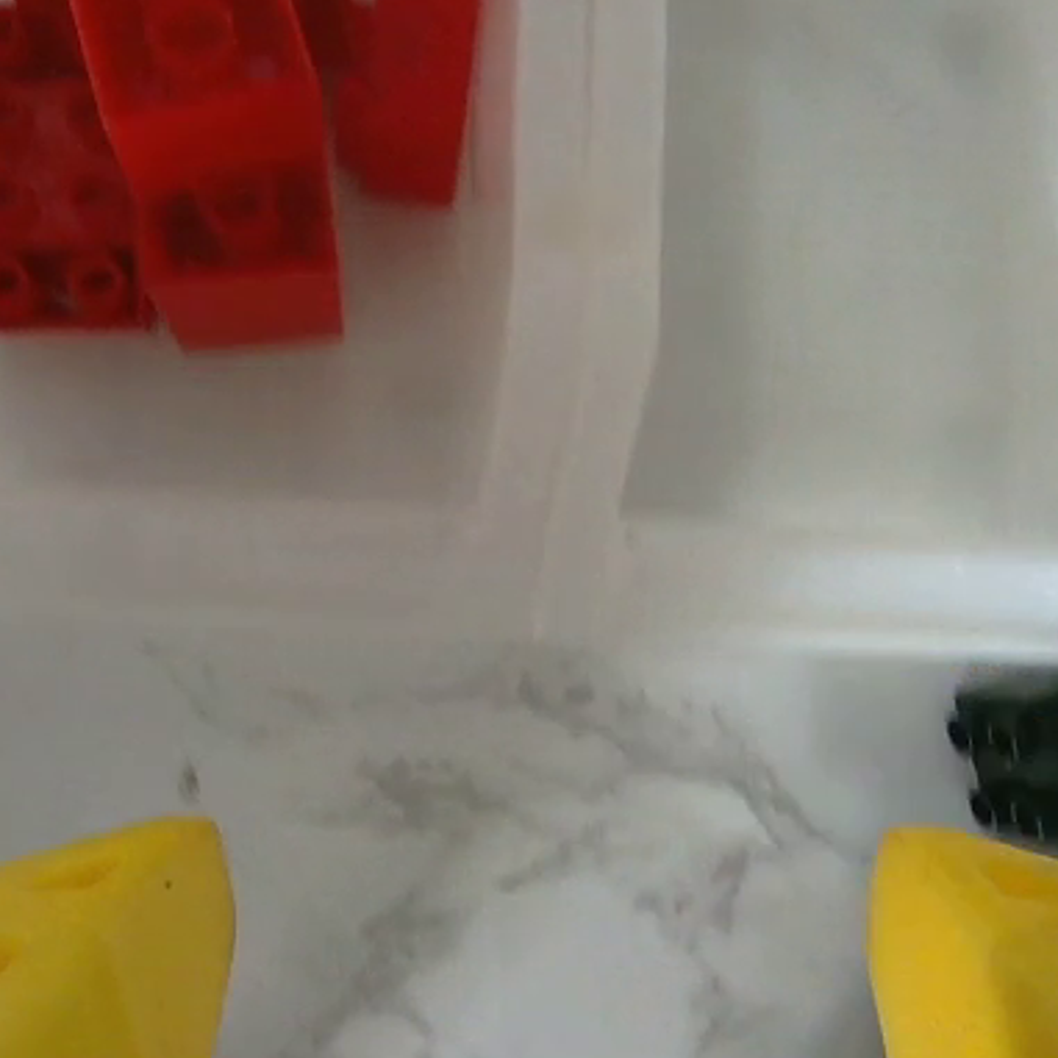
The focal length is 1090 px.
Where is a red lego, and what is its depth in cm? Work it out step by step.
Position in the image: (48, 198)
Edge pixels: (52, 30), (58, 327)
Size in pixels = sqrt((58 - 52)^2 + (327 - 30)^2) = 297 px
Physical size: about 5.6 cm
Distance from the camera = focal length * physical size / size in pixels = 1090 * 5.6 / 297 = 20.6 cm
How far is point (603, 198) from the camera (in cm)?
15.2
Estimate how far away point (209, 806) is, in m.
0.210
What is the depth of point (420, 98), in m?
0.197
